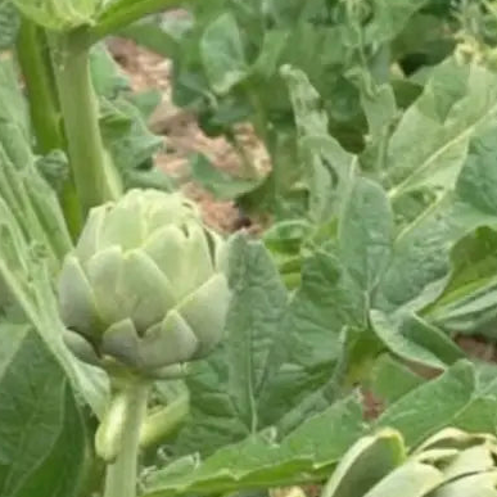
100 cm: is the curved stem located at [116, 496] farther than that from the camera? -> No
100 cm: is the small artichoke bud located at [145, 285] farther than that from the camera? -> No
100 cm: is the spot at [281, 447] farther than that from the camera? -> No
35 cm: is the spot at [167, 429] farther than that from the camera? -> Yes
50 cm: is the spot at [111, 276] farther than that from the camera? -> Yes
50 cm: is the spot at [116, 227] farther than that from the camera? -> Yes
